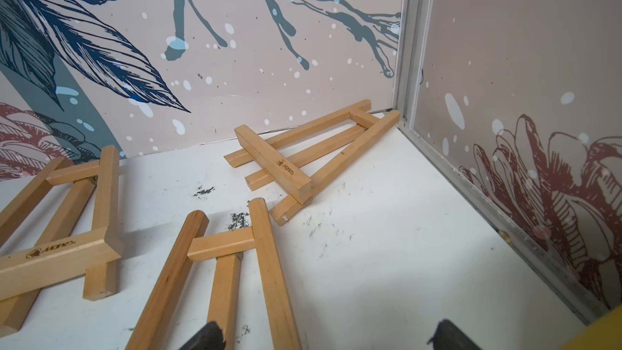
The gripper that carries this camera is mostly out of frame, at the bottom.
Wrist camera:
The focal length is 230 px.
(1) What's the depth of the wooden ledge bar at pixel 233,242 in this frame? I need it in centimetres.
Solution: 22.8 cm
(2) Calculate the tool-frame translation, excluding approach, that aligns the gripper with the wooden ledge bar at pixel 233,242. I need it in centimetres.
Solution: left 9.6 cm, then down 4.8 cm
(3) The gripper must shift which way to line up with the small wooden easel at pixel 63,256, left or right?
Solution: left
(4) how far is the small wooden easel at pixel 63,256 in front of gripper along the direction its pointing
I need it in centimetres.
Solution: 10.3 cm
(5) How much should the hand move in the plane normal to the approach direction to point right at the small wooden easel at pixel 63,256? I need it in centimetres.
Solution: left 24.4 cm, then down 5.0 cm
